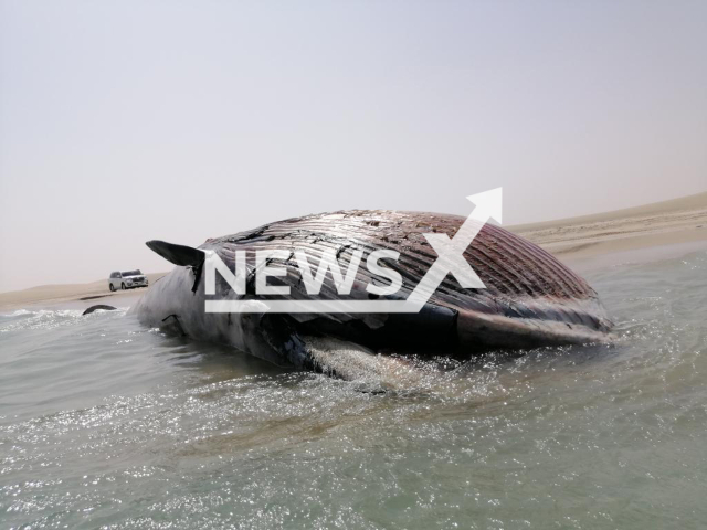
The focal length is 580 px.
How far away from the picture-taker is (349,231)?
4.67m

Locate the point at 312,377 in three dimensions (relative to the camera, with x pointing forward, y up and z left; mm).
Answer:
(3914, -763, 282)

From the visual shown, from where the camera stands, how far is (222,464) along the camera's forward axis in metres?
2.58

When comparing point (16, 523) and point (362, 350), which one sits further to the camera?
point (362, 350)

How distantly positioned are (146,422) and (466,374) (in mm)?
1942

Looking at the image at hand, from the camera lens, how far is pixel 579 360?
3.63 m

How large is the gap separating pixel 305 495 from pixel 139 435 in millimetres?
1382

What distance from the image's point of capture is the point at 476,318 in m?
3.82

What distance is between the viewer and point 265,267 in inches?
180

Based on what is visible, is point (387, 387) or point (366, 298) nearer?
point (387, 387)

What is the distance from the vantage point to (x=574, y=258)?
14133mm

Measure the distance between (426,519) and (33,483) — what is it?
5.94ft

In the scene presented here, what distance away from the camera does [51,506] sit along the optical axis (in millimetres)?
2312

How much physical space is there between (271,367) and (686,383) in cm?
278

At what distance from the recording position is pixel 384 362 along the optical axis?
3697 millimetres

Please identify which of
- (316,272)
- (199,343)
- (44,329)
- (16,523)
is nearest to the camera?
(16,523)

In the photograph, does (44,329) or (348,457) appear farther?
(44,329)

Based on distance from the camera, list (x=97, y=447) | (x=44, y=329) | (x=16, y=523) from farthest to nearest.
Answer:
(x=44, y=329)
(x=97, y=447)
(x=16, y=523)

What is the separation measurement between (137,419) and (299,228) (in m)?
2.17

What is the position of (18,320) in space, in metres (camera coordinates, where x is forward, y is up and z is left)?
(11.95, -1.16, 6.96)

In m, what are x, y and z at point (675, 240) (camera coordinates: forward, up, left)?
(14.66, 0.63, -8.21)

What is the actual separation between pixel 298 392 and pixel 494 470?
5.52 feet

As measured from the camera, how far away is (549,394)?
3.04m
